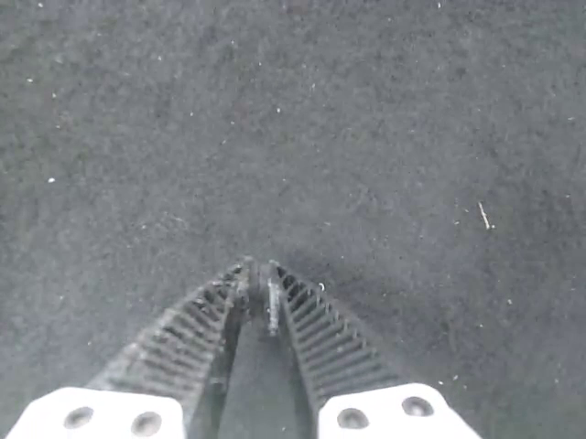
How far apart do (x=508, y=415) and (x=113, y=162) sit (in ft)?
0.526

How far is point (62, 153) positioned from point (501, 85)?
15.6 centimetres

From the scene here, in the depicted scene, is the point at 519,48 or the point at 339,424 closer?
the point at 339,424

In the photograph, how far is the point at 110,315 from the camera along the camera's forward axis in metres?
0.134

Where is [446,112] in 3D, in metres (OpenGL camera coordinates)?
(0.057, 0.037, -0.150)

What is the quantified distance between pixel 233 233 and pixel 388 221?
5.4 cm

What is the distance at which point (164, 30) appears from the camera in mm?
143

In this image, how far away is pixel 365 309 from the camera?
0.142 meters

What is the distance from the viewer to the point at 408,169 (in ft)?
0.484

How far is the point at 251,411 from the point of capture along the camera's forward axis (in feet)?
0.446

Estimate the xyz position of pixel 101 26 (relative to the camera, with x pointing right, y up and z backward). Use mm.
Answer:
(-63, 64, -141)

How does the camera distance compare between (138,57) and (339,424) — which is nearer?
(339,424)

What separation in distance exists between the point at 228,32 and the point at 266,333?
0.103 meters

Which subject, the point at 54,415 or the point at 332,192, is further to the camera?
the point at 332,192

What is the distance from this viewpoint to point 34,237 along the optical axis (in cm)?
13.4

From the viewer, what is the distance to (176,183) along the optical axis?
13.9cm

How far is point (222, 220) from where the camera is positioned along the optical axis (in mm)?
140

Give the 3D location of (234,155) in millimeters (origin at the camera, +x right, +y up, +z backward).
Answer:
(-18, 21, -142)

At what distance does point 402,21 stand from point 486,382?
0.132 metres

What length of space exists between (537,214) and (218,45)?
12.9 cm

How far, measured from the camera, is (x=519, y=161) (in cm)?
15.2
